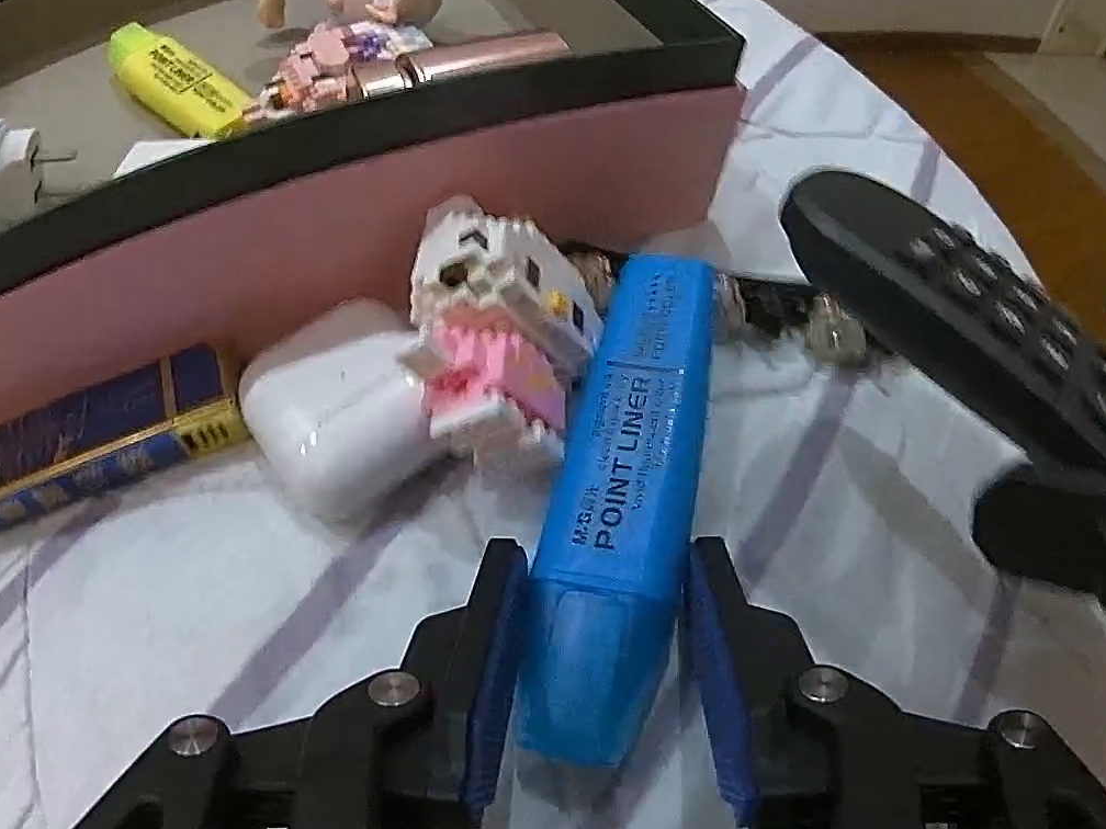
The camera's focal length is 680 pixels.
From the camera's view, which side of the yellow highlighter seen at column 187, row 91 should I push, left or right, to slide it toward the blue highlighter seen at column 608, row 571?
left
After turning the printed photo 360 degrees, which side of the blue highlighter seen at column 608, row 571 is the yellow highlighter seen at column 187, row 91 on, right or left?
left
